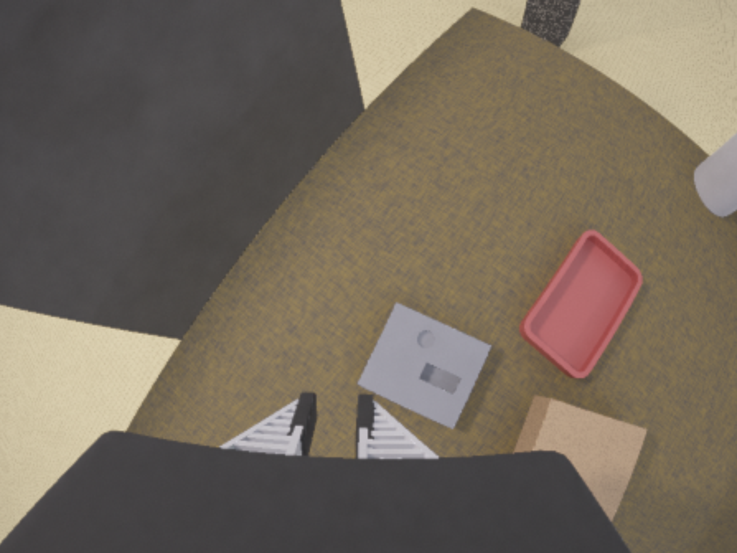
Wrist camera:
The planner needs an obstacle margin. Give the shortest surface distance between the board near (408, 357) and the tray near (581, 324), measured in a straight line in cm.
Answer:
3.5
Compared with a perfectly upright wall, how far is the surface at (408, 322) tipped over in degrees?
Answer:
90
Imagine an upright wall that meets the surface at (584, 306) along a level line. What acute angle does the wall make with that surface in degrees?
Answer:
90
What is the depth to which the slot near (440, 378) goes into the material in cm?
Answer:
1.0
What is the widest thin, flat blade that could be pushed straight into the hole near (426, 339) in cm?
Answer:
1.6
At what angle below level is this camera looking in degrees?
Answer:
74
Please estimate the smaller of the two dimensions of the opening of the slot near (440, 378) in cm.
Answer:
1.6
